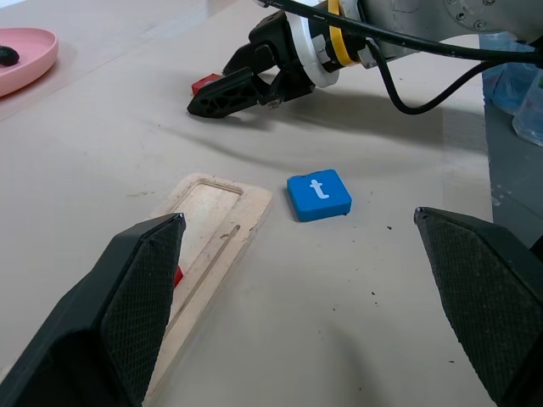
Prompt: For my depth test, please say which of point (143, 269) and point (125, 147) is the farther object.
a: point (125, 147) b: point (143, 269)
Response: a

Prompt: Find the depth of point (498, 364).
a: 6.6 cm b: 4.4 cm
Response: a

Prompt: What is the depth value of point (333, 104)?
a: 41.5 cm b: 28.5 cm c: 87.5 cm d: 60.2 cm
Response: b

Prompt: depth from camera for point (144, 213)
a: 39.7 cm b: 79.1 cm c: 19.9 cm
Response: c

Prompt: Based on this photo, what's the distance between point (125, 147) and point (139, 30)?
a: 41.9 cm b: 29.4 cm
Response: b

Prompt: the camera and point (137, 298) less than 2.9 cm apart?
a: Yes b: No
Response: b

